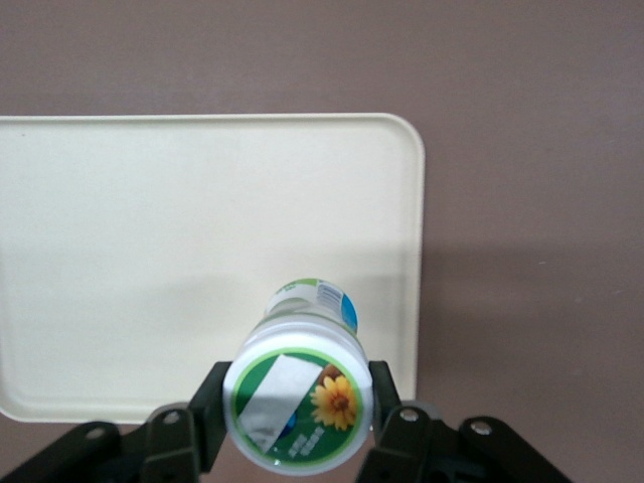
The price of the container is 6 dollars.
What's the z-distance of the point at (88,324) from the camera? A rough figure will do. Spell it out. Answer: thirty-five centimetres
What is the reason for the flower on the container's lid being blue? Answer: The flower is yellow-orange, not blue.
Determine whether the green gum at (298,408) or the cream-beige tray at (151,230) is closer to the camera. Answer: the green gum
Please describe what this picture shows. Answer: The picture shows a white cylindrical container with a green floral label on its lid, positioned between black gripper fingers above a cream-coloured tray on a brownish surface.
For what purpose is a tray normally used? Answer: A tray is normally used for holding or carrying items such as food and dishes.
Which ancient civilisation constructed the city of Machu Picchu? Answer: Machu Picchu was constructed by the Inca civilisation.
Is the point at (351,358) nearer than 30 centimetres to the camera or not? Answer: yes
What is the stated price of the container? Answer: The stated price of the container is 6 dollars.
